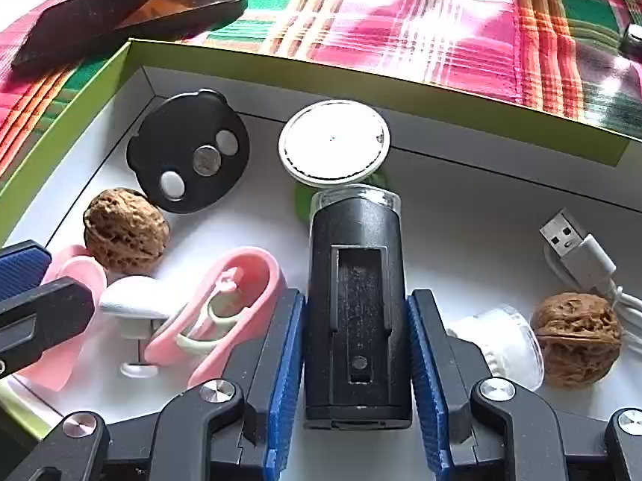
The distance separating the black tube-shaped gadget at x=355, y=341 and the pink clip at x=231, y=308 is roughly 4.6 centimeters.
The black tube-shaped gadget measures 2.4 centimeters across.
Between the black tube-shaped gadget and the pink clip at x=231, y=308, the one lying at greater depth is the pink clip.
